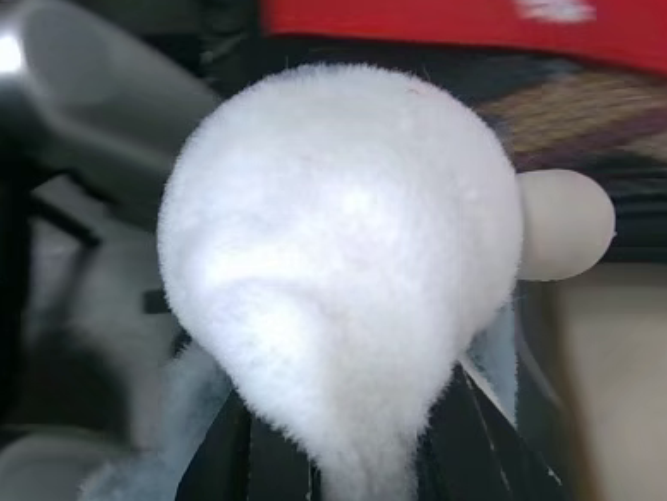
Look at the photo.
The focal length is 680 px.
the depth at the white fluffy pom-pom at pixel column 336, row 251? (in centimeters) 6.9 centimeters.
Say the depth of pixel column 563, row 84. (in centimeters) 18.7 centimeters.
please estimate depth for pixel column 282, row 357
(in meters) 0.066 meters.
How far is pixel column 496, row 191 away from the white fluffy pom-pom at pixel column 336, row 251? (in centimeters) 2.5 centimeters.
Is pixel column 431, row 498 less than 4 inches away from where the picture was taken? Yes.
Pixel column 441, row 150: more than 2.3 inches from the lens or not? Yes.
